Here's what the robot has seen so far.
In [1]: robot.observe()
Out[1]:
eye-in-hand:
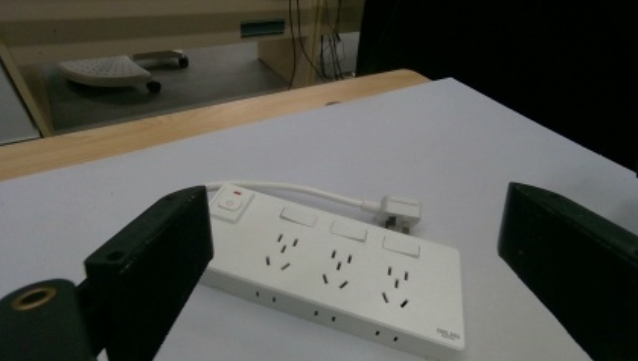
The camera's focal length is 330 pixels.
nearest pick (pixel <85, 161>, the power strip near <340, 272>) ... the power strip near <340, 272>
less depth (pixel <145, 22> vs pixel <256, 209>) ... pixel <256, 209>
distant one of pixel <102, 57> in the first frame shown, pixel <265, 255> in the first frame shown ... pixel <102, 57> in the first frame shown
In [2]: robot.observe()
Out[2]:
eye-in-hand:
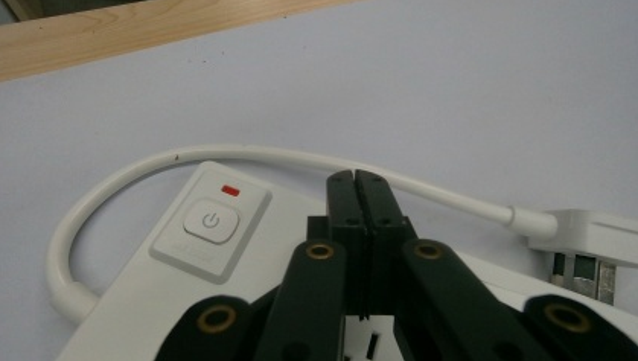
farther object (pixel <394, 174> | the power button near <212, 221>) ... pixel <394, 174>
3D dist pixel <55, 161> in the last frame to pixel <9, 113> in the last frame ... 0.044 meters
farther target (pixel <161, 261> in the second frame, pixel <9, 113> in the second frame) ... pixel <9, 113> in the second frame
